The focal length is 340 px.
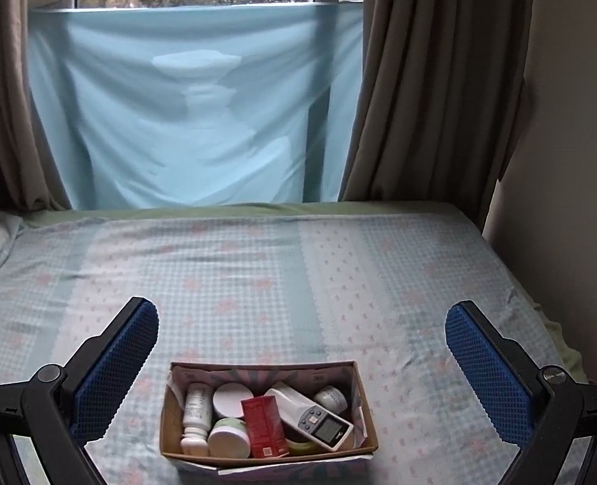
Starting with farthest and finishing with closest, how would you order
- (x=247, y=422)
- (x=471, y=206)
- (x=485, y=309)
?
1. (x=471, y=206)
2. (x=485, y=309)
3. (x=247, y=422)

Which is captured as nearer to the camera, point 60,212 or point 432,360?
point 432,360

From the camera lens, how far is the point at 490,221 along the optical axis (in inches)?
42.08

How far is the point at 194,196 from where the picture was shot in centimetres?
120.3

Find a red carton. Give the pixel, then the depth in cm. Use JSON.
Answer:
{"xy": [265, 426], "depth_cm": 49.0}

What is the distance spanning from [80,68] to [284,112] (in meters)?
0.715

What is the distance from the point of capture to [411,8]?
776 mm

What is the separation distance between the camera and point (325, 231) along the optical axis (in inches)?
40.75

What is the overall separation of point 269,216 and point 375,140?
0.424 metres

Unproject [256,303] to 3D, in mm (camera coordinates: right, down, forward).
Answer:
(-100, 146, 796)

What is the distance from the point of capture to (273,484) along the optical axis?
18.29 inches

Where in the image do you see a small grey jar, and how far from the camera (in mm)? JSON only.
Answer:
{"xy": [331, 398], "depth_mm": 559}

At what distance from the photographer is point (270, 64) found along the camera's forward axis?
100.1 centimetres

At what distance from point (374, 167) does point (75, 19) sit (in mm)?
1122

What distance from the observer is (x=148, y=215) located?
3.439 ft

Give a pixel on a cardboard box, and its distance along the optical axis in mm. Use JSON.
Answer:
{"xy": [181, 443], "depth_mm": 468}

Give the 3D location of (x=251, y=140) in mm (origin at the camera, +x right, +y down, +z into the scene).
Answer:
(-164, -355, 1148)

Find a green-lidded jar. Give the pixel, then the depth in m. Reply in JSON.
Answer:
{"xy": [228, 437], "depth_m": 0.477}

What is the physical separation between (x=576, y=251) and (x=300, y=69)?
3.384 feet

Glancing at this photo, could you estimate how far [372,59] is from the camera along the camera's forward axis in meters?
0.885

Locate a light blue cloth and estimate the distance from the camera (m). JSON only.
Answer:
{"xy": [192, 114], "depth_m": 1.025}

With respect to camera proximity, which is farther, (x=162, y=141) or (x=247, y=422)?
(x=162, y=141)

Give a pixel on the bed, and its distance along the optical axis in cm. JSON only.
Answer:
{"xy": [304, 265], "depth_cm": 91.1}
